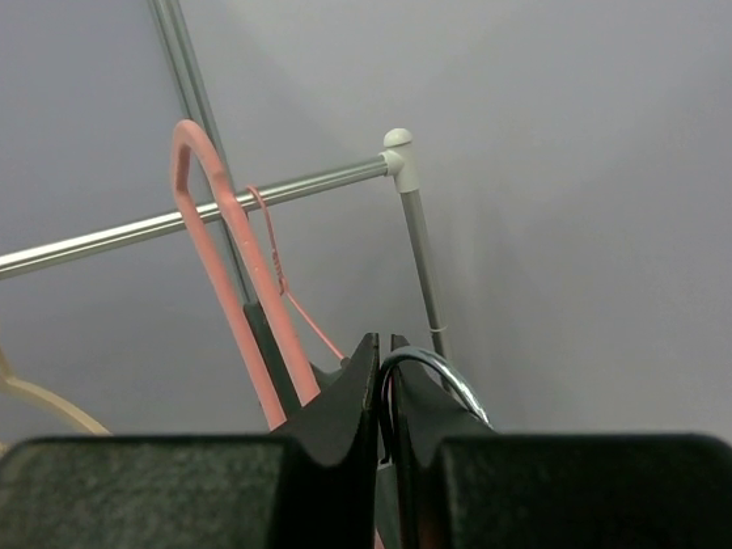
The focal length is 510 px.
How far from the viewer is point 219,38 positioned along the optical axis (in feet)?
2.537

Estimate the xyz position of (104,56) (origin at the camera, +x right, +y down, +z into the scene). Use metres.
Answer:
(-0.368, -0.306, 0.736)

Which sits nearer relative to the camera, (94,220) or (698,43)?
(698,43)

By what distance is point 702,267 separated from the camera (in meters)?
0.505

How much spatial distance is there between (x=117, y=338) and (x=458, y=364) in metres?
0.491

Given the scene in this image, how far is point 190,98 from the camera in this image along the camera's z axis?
32.46 inches

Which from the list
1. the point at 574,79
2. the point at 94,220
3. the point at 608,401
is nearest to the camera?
the point at 574,79

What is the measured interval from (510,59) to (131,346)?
63.4 cm

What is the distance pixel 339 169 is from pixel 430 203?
19.0 centimetres

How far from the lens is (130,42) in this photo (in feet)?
2.501

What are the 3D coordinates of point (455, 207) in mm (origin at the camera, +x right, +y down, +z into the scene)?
(113, -84, 647)

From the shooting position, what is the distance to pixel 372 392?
0.351 ft

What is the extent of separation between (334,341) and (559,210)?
441 mm

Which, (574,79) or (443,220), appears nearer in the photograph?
(574,79)

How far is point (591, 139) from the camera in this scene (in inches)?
20.60

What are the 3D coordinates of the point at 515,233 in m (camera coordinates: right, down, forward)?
(0.181, -0.049, 0.612)

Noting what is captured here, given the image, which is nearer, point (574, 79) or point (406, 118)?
point (574, 79)

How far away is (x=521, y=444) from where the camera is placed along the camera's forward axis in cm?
3.4

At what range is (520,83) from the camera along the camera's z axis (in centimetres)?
54.5

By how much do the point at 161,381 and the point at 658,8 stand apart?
0.785 meters

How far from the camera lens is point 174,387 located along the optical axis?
81.4 centimetres

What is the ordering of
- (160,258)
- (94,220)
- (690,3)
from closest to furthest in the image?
(690,3), (94,220), (160,258)

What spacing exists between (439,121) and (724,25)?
11.54 inches
